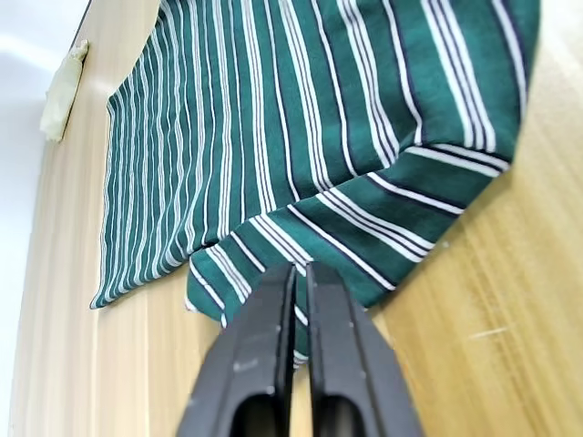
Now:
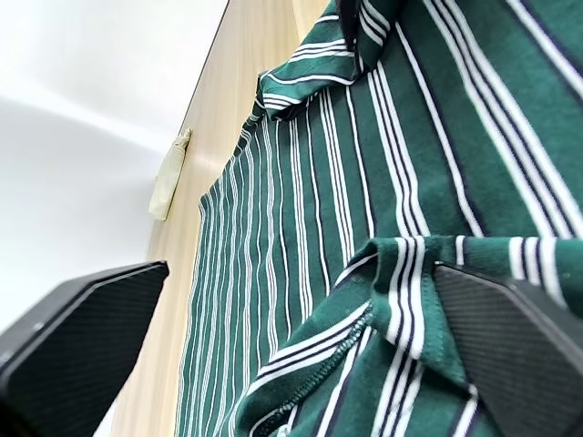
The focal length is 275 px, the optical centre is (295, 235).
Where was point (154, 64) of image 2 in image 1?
out of view
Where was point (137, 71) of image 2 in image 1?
out of view
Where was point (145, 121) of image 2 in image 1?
[48, 36]
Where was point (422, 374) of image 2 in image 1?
moved
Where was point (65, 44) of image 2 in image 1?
out of view
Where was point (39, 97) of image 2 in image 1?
out of view
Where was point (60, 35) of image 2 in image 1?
out of view
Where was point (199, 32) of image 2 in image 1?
out of view
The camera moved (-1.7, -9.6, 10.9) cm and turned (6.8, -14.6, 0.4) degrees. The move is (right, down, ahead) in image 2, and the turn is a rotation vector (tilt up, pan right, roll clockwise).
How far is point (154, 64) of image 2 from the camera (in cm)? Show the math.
Same point in image 1: out of view, so can't triangulate
Depth ≈ 64.9 cm
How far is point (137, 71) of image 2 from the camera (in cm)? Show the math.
Same point in image 1: out of view, so can't triangulate
Depth ≈ 65.8 cm
